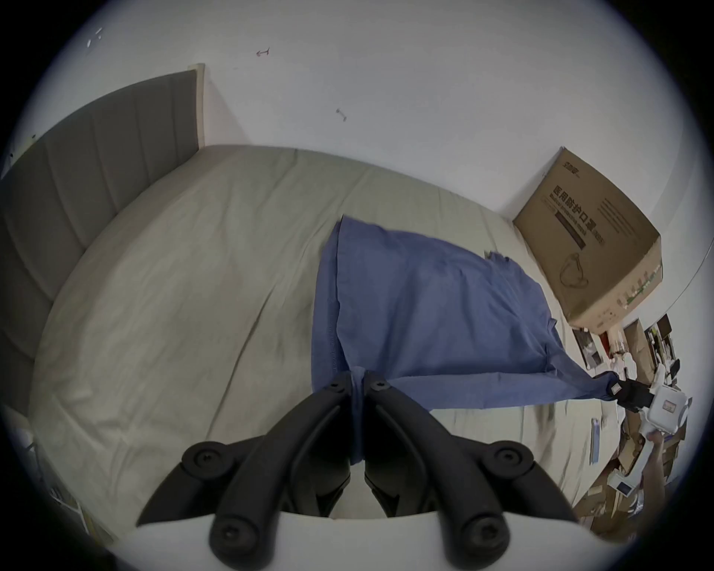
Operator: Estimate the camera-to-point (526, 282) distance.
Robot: 44.3 centimeters
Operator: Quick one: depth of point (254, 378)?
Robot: 22.2 centimeters
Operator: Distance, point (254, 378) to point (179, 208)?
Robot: 43.7 centimeters
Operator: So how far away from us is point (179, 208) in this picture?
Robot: 36.0 centimeters
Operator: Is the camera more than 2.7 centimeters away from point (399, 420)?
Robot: yes
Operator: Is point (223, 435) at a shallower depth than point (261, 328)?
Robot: yes
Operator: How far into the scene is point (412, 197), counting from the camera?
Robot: 62.2 centimeters
